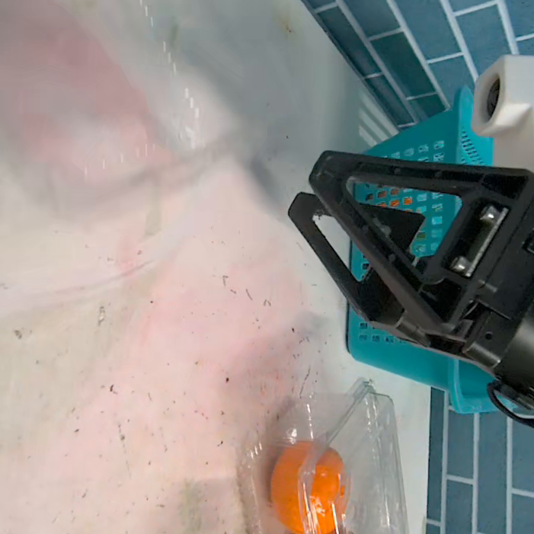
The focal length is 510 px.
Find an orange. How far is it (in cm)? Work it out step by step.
Location: (327, 487)
Opposite edges: (270, 489), (346, 489)
Apparent size = 346 − 270 = 76 px
Physical size ≈ 5.4 cm
Depth = focal length × physical size ÷ apparent size = 510 × 5.4 ÷ 76 = 36.2 cm
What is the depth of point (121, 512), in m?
0.270
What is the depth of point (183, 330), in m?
0.311
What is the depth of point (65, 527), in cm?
24.2
